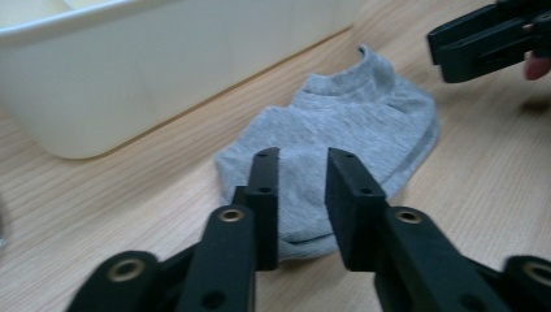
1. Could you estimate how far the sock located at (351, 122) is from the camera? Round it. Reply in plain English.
17cm or so.
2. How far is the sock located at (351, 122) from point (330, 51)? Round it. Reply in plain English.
Estimated: 11cm.
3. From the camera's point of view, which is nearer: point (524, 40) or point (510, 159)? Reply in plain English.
Point (524, 40).
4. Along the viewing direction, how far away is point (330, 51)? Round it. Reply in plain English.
Point (330, 51) sits about 25cm away.
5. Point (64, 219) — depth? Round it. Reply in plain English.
Depth: 14cm.
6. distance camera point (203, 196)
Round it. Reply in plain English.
Close to 15cm.
